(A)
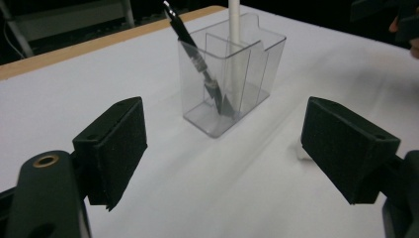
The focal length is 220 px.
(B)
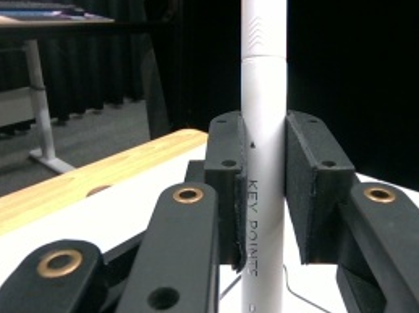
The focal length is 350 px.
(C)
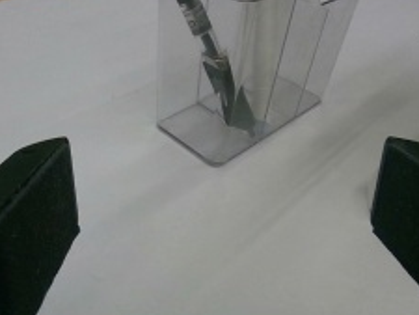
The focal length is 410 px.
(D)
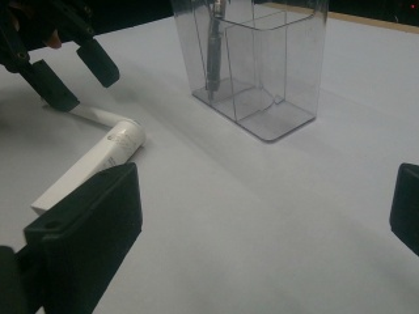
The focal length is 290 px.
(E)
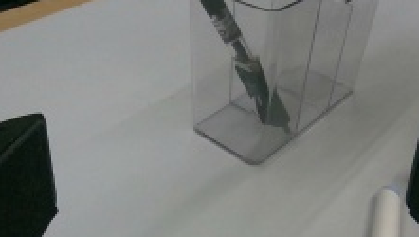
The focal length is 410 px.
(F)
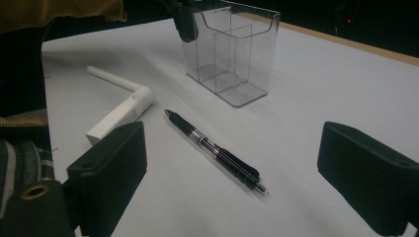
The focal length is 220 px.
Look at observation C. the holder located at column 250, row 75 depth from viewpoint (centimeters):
22.1
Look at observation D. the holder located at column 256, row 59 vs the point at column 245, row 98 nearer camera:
holder located at column 256, row 59
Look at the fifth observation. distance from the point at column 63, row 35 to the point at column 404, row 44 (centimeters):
33.2
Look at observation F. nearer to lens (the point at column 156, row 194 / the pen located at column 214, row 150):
point at column 156, row 194
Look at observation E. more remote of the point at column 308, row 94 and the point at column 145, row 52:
point at column 145, row 52
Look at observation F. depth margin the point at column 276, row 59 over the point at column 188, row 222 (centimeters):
22.6
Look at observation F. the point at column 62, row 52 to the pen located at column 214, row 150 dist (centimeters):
41.5
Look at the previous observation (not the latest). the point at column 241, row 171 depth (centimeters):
25.9
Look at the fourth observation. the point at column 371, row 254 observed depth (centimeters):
14.0
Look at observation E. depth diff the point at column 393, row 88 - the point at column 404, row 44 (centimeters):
-6.2
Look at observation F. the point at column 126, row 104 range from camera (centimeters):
24.2
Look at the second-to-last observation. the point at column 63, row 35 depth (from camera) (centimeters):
41.8
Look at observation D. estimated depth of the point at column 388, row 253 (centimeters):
13.9
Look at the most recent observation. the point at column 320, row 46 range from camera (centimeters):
42.6
